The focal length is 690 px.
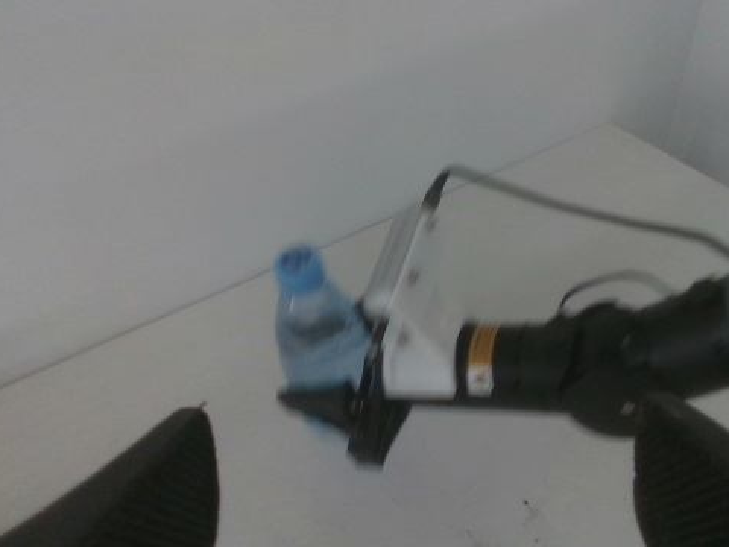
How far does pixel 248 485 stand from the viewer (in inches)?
22.18

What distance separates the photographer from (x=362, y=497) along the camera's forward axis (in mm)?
543

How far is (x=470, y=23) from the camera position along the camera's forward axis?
27.81 inches

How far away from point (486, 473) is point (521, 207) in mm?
350

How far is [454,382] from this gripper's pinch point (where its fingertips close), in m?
0.31

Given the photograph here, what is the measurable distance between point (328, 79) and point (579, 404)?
15.83 inches

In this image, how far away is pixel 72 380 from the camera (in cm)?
66.9

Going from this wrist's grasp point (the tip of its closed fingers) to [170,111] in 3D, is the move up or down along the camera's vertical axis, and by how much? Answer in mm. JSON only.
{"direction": "up", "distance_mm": 168}

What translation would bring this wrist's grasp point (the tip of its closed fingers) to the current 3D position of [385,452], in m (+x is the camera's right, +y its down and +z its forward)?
(0.003, 0.090, 0.349)

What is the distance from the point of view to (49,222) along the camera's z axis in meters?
0.60

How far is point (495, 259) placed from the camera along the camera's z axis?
730mm

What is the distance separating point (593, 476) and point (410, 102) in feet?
1.35

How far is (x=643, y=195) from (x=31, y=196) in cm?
62.4

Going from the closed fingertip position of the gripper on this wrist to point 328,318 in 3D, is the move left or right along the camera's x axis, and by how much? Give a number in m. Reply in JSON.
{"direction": "left", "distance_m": 0.035}

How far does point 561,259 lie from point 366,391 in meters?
0.34

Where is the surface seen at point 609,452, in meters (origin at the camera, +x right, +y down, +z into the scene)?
(0.198, 0.144, 0.546)

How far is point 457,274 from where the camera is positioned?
72.0 cm

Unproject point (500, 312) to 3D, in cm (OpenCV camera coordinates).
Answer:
(13.4, 3.8, 67.2)

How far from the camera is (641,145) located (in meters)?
0.85

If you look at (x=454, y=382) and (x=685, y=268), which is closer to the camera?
(x=454, y=382)

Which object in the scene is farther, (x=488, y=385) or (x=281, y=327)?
(x=281, y=327)

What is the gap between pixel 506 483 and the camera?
537 mm

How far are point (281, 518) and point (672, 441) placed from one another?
481 mm

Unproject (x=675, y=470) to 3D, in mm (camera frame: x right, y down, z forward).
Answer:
(46, 29, 100)

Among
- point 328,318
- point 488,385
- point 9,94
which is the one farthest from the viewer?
point 9,94

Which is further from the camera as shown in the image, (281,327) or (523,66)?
(523,66)

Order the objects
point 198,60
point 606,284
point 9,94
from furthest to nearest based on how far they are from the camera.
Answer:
point 606,284
point 198,60
point 9,94
